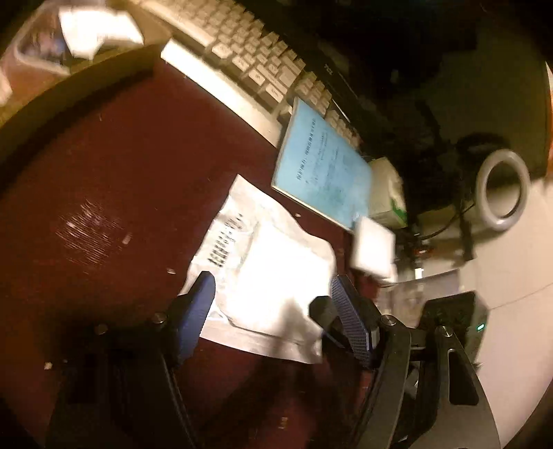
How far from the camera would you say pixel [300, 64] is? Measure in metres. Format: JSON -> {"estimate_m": 0.228}
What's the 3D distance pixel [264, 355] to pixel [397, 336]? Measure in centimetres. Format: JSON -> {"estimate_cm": 12.5}
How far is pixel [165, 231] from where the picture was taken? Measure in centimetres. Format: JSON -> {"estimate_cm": 13.0}
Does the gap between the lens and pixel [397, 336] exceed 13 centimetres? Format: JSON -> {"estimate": false}
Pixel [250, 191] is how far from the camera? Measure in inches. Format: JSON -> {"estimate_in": 7.0}
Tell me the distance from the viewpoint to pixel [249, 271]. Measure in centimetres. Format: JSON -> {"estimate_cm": 16.1}
